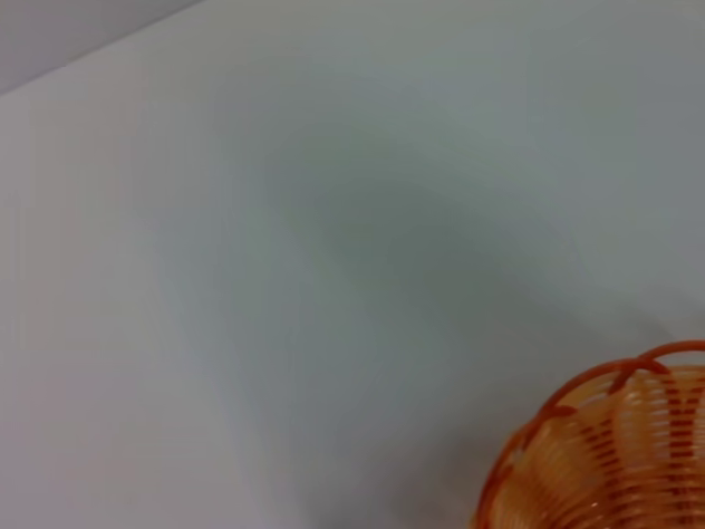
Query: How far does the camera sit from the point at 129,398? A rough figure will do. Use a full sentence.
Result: From where the picture was taken, the point at 129,398 is about 23 cm away.
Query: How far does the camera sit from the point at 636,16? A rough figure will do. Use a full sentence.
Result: From where the picture was taken, the point at 636,16 is about 37 cm away.
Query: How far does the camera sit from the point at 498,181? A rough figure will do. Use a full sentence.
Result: From where the picture was taken, the point at 498,181 is about 30 cm away.
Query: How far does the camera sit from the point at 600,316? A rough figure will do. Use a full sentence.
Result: From where the picture was taken, the point at 600,316 is about 27 cm away.
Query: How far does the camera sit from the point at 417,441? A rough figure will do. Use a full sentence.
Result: From where the picture was taken, the point at 417,441 is about 23 cm away.
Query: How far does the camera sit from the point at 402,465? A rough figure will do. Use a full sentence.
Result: From where the picture was taken, the point at 402,465 is about 23 cm away.
